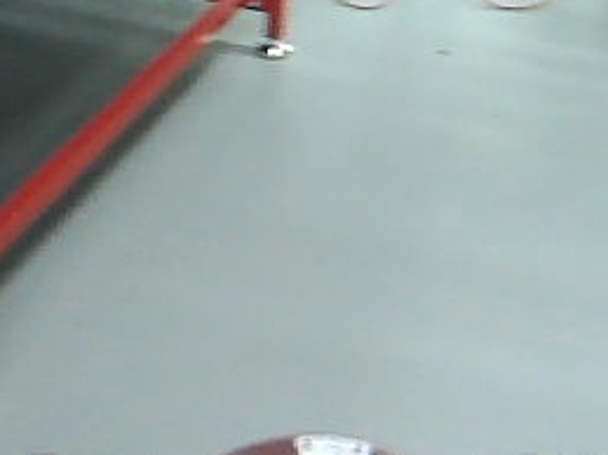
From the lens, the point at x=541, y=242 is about 2.1 meters away.
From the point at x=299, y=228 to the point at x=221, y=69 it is 0.6 meters.
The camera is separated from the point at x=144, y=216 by 2.1 meters.
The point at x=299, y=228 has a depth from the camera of 2.1 meters.
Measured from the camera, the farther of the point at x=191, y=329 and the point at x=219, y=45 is the point at x=219, y=45.
